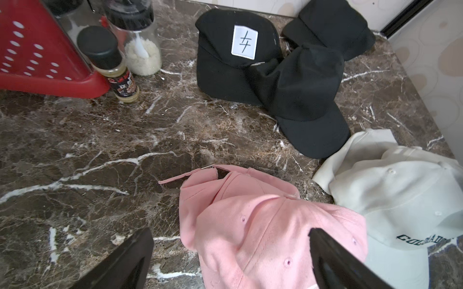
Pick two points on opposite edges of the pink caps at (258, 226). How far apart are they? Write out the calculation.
Physical size ≈ 21.3 cm
Opposite edges: (179, 226), (365, 226)
Size in pixels = 365 - 179 = 186 px
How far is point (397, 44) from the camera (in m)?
0.596
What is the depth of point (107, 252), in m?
0.210
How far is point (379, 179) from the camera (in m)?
0.248
